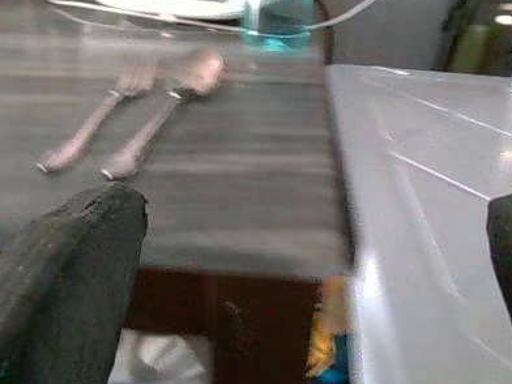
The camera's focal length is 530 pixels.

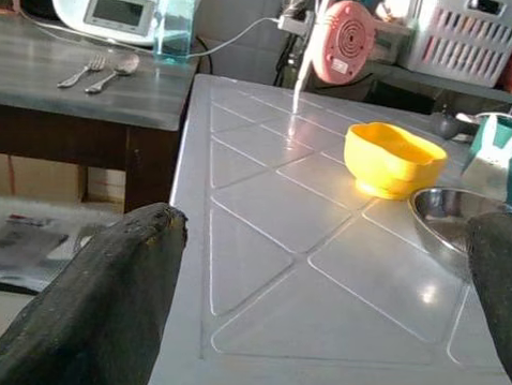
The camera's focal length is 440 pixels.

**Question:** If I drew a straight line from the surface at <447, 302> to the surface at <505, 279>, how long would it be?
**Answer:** 23.9 cm

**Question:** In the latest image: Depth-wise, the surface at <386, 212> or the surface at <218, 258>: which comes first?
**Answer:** The surface at <218, 258>

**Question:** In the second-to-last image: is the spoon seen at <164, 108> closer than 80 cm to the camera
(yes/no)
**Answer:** Yes

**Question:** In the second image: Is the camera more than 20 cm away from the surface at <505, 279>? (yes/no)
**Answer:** No

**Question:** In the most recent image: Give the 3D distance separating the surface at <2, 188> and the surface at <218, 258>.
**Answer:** 100.5 cm

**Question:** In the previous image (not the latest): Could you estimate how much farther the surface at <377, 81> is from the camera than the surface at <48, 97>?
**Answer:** 10.2 cm

